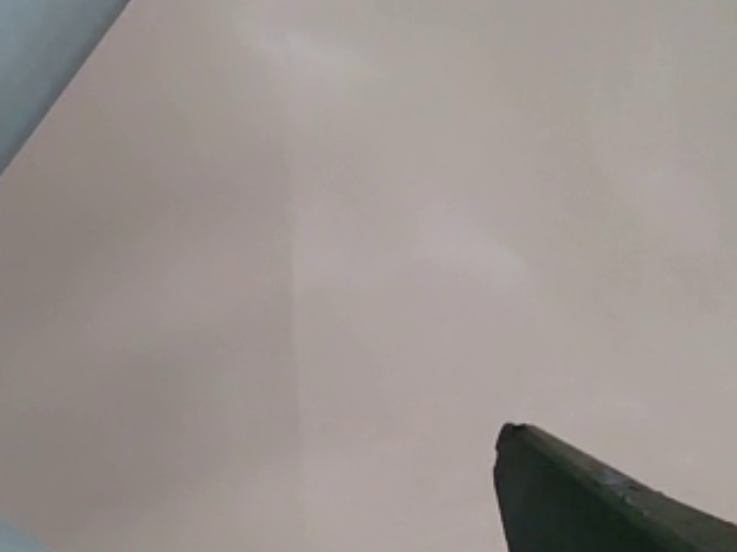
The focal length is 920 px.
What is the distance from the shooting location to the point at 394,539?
30.1 cm

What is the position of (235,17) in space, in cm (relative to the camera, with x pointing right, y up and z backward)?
(-3.8, 7.2, -25.9)

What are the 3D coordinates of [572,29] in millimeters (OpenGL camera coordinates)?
(57, 70, -277)

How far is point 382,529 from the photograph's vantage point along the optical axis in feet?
0.98

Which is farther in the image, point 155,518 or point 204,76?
point 155,518

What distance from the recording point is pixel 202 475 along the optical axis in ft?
0.93

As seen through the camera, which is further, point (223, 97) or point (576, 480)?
point (223, 97)

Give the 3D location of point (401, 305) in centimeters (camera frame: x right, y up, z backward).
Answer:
(0.9, -0.9, -28.6)

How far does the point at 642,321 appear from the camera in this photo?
301 millimetres

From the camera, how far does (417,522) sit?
0.990ft

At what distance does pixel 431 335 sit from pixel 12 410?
0.431ft

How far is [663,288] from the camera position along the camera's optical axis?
0.30 metres

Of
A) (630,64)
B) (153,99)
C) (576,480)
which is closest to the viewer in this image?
(576,480)

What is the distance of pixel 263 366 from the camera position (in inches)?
11.09

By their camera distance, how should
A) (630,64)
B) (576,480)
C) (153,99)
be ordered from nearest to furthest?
(576,480) → (153,99) → (630,64)

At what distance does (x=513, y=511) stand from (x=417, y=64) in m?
0.16

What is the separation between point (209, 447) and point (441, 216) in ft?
0.33

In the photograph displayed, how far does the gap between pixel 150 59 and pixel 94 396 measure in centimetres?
10.2

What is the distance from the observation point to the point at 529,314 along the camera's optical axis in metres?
0.29

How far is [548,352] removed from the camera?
298 millimetres

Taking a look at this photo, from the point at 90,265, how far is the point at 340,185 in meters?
0.08

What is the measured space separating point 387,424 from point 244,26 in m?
0.13

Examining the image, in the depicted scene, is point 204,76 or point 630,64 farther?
point 630,64
